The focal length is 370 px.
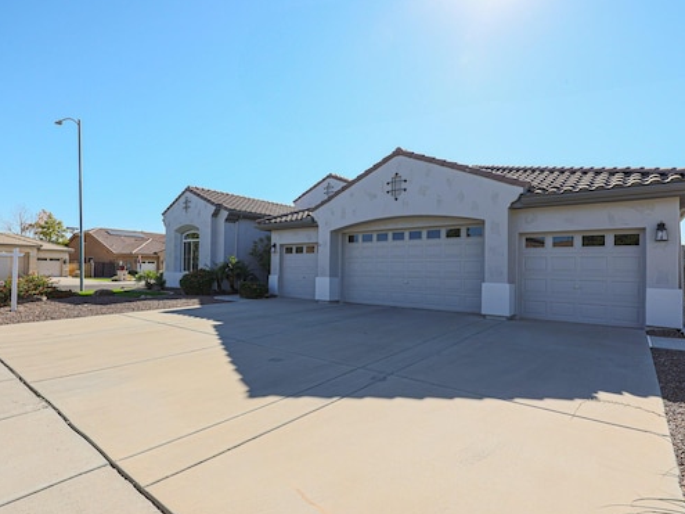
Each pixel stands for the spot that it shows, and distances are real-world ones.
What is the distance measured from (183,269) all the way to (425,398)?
66.3 ft

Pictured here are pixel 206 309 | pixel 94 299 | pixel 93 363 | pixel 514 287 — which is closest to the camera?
pixel 93 363

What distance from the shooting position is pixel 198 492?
249 centimetres

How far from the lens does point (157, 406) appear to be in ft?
13.3

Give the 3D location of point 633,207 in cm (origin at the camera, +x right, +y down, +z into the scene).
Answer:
(683, -117, 870)

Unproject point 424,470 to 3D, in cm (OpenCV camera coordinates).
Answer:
(62, 161, 277)

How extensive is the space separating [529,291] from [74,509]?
34.0 feet

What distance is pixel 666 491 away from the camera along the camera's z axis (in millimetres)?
2497

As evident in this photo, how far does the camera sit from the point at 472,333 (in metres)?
8.10

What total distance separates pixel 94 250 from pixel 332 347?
48133 mm

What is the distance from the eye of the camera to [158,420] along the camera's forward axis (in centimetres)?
369

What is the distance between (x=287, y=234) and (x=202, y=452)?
44.5ft

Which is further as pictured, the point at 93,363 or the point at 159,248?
the point at 159,248

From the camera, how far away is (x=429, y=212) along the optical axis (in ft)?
36.9

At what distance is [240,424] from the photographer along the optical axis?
11.7 feet

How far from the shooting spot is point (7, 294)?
468 inches

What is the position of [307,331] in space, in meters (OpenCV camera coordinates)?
(-0.78, 1.68, 8.32)

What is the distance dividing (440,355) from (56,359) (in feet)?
20.6

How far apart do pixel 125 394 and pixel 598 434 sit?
5066mm

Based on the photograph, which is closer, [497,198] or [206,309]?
[497,198]

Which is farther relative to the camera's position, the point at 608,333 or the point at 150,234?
the point at 150,234

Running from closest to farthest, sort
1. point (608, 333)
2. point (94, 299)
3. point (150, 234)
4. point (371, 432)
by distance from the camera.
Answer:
point (371, 432), point (608, 333), point (94, 299), point (150, 234)

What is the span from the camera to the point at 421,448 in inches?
122
